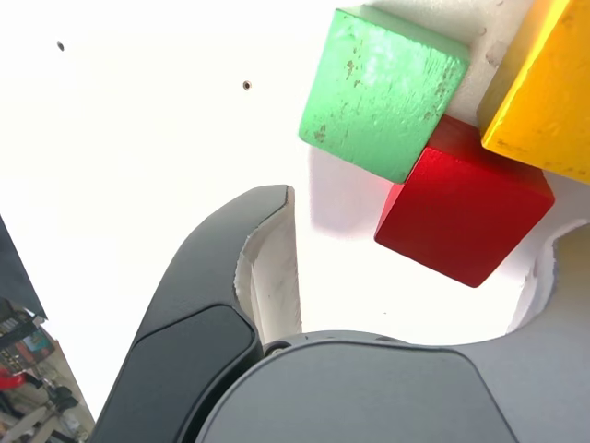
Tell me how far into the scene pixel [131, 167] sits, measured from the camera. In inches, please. about 8.4in
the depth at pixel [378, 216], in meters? about 0.170m
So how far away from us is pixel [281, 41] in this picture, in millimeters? about 144mm
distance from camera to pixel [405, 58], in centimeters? about 9.8cm
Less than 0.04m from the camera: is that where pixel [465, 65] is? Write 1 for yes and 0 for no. 0
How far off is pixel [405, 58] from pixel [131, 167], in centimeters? about 17.2cm
